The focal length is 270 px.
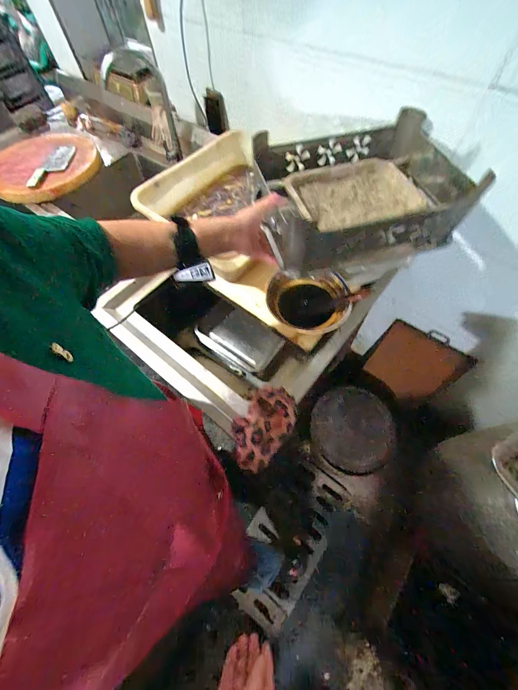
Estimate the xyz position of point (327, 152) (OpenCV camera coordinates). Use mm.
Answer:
(157, -440, 612)

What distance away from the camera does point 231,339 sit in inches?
36.75

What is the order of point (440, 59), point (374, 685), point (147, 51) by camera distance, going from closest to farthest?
1. point (440, 59)
2. point (374, 685)
3. point (147, 51)

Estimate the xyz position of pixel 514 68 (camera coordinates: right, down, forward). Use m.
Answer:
(0.489, -0.529, 0.512)

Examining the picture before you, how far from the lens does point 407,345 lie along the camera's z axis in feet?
3.63

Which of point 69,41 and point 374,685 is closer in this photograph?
point 374,685

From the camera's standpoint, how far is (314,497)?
121.3 cm

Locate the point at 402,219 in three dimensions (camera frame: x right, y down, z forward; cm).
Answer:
(27.1, -23.7, 50.7)

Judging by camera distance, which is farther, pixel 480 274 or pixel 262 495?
pixel 262 495

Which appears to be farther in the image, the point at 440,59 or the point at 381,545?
the point at 381,545

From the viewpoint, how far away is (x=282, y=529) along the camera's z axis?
1.16 meters

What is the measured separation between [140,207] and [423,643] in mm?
1644

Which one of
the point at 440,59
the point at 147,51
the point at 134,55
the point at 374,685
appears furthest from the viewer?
the point at 134,55

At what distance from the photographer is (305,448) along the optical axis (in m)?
1.20

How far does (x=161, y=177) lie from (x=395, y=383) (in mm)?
1182

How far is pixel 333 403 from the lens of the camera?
1.19m

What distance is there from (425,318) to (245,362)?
0.69 meters

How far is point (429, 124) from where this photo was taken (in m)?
0.61

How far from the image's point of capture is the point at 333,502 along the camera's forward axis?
3.891ft

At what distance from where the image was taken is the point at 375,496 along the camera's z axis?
1.15 meters

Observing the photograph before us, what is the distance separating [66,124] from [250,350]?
1.44 meters

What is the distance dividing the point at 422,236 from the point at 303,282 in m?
0.27

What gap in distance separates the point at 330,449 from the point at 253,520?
48.0 cm
